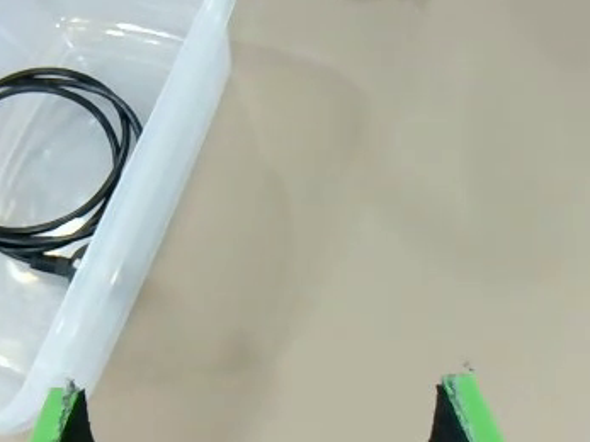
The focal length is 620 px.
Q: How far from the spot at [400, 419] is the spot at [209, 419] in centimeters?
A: 12.4 cm.
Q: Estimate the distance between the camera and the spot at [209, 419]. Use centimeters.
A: 38.9 cm.
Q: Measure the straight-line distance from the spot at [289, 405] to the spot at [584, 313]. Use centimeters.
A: 20.9 cm.
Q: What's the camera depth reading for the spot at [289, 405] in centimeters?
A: 38.8 cm.
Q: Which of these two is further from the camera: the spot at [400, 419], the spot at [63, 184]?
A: The spot at [63, 184].
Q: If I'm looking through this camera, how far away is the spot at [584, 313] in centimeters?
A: 38.7 cm.
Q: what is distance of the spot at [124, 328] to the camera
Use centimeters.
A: 41.4 cm.
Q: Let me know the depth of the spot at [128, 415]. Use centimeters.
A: 39.5 cm.
